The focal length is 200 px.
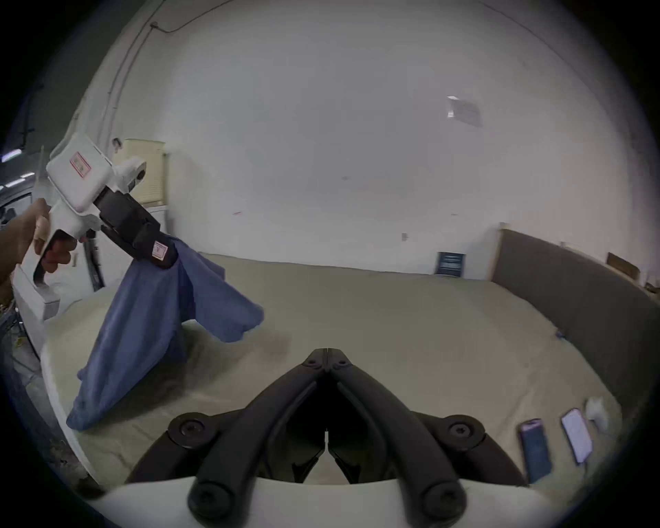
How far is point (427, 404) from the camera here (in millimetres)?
277

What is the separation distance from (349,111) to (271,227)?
782 millimetres

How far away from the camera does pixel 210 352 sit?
0.372m

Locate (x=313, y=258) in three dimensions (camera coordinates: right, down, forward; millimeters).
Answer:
(-93, -35, 1096)

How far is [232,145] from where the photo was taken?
95.6 cm

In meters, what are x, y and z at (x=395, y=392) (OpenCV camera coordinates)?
(0.128, 0.250, 0.314)

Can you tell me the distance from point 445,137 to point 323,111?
674 mm

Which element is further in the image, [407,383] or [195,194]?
[195,194]

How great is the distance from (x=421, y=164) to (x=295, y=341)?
3.275 feet

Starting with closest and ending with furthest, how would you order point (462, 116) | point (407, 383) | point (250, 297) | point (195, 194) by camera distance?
1. point (407, 383)
2. point (250, 297)
3. point (462, 116)
4. point (195, 194)

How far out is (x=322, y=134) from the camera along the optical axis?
2.910 ft

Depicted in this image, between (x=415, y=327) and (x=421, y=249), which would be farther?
(x=421, y=249)

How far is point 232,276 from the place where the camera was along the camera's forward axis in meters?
0.824

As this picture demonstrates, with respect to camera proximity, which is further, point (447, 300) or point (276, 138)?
point (276, 138)

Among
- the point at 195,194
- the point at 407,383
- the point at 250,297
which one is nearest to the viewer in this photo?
the point at 407,383

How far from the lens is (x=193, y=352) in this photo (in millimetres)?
358

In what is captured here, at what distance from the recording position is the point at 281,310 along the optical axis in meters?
0.584

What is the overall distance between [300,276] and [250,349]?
49.2 centimetres

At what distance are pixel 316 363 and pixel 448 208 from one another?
3.626ft

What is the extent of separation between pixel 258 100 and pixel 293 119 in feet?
0.958

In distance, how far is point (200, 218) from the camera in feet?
3.693

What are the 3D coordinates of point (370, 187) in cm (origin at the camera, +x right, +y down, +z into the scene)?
(20.7, -39.6, 94.3)

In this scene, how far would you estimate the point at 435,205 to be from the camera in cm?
91.8
